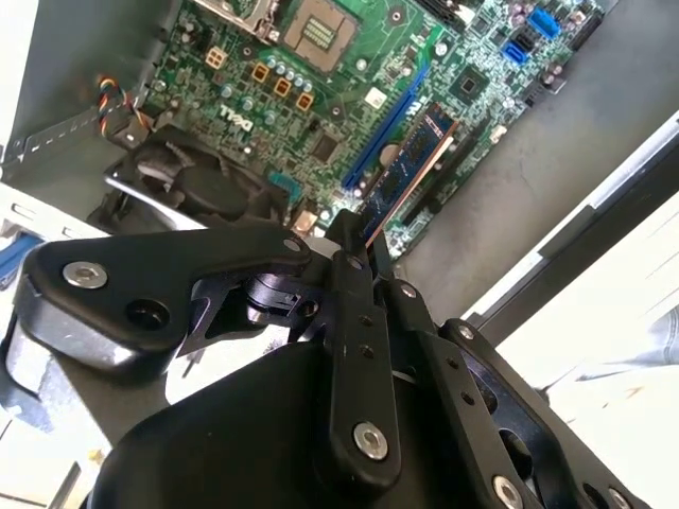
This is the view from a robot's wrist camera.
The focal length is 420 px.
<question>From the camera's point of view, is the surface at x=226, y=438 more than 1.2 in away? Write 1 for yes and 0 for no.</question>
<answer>1</answer>
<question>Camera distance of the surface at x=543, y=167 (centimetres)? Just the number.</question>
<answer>27.2</answer>
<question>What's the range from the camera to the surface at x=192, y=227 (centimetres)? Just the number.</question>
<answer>20.9</answer>
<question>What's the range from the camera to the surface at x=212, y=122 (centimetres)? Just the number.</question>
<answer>32.1</answer>
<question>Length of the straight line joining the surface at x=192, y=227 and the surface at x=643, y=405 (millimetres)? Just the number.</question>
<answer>891</answer>
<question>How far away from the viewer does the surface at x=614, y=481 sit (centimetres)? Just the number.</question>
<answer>8.4</answer>
